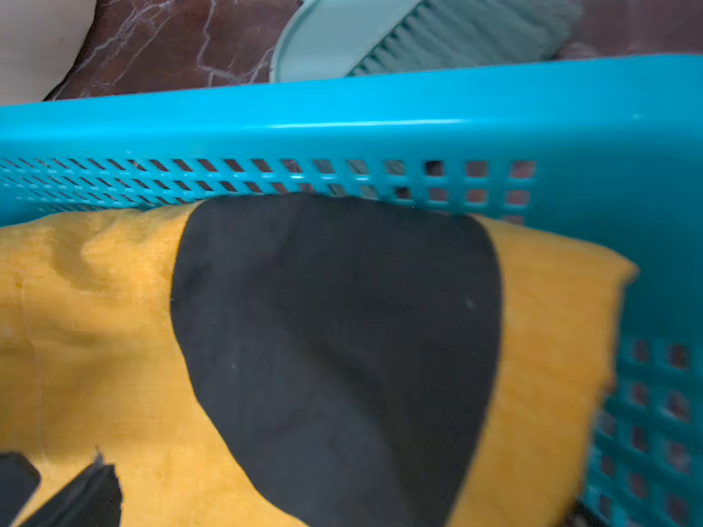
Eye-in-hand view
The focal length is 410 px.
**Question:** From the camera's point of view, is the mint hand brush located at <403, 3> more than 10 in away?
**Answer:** No.

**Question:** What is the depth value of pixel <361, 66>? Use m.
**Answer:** I'd say 0.216 m.

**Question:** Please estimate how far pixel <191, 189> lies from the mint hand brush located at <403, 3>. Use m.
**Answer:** ~0.146 m

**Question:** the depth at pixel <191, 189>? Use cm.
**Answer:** 15.9 cm from the camera.

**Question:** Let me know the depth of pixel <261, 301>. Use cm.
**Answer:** It's 14.7 cm away.

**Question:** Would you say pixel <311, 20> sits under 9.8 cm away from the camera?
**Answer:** No.

